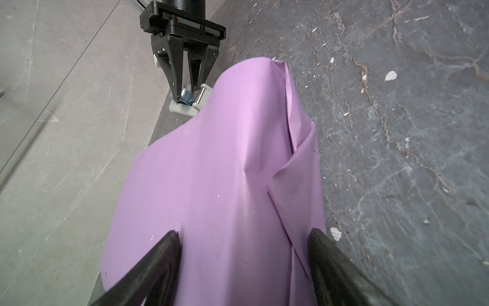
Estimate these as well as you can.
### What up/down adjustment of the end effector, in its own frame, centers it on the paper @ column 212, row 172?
0.034 m up

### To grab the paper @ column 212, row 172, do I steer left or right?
left

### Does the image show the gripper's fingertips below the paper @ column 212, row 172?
yes

